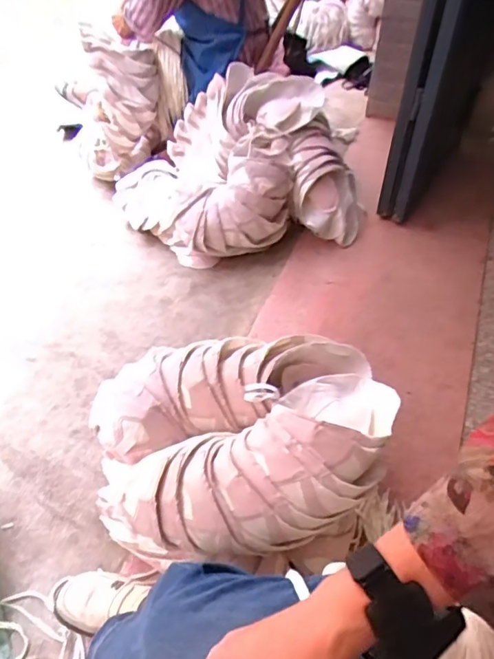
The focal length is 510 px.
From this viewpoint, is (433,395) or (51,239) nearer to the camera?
(433,395)

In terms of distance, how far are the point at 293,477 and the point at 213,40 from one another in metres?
1.372

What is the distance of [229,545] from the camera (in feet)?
2.236

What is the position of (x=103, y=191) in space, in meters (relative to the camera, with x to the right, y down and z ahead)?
(-0.500, -0.481, 1.760)

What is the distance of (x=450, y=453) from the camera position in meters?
1.004

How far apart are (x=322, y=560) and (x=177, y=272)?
0.877 metres

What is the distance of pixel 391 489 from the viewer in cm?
96.3

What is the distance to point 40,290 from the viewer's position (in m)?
1.571

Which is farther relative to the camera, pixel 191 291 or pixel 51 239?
pixel 51 239

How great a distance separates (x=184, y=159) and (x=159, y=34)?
1.628 ft

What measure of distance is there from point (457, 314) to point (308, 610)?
3.596 feet

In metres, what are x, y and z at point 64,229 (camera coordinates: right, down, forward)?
(-0.629, -0.345, 1.740)

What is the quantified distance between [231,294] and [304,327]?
23.6 cm

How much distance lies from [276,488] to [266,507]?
2.7cm

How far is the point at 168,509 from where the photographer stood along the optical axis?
0.671 metres

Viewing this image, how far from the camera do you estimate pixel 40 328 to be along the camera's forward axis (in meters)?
1.380

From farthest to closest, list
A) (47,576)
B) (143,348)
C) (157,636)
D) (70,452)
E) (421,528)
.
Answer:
(143,348) > (70,452) > (47,576) > (157,636) > (421,528)

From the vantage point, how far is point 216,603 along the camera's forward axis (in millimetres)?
397

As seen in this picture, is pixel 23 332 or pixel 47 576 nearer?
pixel 47 576

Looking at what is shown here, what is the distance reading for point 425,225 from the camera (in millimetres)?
1496

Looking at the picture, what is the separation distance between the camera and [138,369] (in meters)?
0.811

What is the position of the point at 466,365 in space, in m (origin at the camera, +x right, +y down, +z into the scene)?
(0.499, 0.082, 1.147)

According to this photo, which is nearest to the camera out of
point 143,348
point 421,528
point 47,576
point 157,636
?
point 421,528
